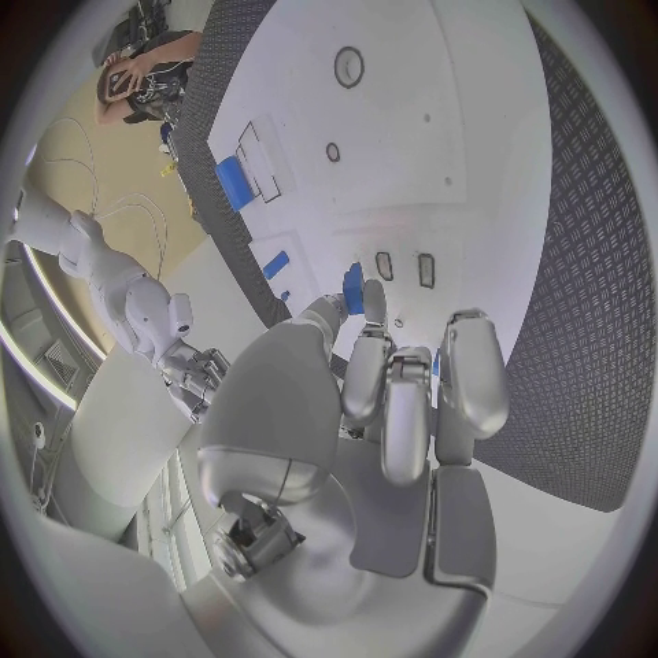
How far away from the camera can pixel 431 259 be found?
0.115 metres

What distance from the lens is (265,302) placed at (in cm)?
51.4

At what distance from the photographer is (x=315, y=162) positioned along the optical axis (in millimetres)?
129

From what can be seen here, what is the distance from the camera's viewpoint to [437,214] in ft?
0.316

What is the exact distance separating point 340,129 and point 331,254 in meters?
0.104

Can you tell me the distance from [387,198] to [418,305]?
76 mm

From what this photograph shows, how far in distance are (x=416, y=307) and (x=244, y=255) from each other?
0.401 metres

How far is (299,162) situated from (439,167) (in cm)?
12.0

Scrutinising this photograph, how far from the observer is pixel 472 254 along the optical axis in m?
0.096

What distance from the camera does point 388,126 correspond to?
0.260 ft

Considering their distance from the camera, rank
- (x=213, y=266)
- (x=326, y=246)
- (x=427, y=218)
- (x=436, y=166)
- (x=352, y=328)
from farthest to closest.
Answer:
(x=213, y=266), (x=352, y=328), (x=326, y=246), (x=427, y=218), (x=436, y=166)

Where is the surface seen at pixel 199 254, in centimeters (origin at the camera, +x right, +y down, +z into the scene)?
(-103.8, -48.8, 118.6)

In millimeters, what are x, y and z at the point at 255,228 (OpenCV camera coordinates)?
(-126, -137, 272)

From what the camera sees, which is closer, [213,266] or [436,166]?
[436,166]

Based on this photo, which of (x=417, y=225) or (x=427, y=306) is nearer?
(x=417, y=225)

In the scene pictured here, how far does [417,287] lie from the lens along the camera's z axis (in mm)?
138

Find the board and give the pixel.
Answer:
(413, 111)

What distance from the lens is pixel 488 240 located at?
8.3 centimetres
